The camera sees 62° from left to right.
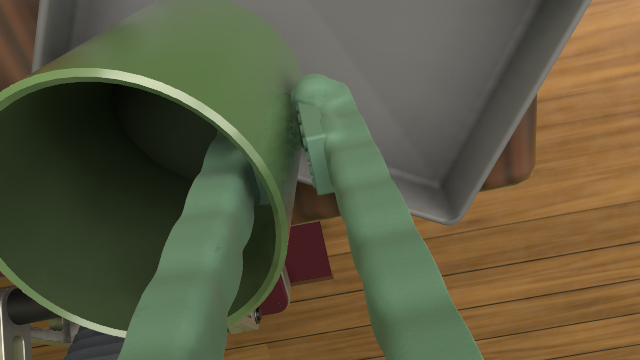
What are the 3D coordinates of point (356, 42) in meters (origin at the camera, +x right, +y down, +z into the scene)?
(0.019, -0.070, 0.268)

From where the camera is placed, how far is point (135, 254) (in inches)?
6.97

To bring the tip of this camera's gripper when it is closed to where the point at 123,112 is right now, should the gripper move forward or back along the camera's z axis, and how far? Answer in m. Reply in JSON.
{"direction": "forward", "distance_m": 0.035}

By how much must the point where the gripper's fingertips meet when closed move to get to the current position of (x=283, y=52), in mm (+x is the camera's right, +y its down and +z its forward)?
(-3, -24, 9)

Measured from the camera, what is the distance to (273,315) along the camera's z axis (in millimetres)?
1539

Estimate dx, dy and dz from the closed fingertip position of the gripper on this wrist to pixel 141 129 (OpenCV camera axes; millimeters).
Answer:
(-62, 0, 39)

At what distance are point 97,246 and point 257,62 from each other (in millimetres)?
79

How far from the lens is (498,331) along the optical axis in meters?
1.616

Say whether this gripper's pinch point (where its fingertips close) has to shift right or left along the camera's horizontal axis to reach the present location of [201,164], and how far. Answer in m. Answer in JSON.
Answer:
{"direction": "left", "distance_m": 0.039}

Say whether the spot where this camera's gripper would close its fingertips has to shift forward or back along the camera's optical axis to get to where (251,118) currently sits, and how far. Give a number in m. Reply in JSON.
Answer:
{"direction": "back", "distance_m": 0.045}

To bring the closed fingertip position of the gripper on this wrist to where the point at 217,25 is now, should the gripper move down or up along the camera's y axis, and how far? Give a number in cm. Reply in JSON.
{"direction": "up", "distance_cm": 2.6}

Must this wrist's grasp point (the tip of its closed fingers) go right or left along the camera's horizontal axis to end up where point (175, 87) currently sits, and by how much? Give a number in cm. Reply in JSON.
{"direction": "left", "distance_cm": 2.2}

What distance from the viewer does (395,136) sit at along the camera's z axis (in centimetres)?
29.6

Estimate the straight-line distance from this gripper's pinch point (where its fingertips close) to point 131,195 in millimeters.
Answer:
70

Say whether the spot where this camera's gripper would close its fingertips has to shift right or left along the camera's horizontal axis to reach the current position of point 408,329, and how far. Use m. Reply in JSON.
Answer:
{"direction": "right", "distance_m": 0.022}

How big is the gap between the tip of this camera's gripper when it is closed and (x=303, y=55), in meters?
0.108

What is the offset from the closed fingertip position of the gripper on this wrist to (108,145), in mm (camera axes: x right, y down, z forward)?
(-70, 7, 26)

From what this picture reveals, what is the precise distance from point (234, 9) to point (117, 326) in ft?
0.352

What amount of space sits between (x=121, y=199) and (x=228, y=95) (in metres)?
0.087

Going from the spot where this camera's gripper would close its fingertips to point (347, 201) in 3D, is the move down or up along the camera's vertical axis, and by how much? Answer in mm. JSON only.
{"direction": "down", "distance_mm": 24}
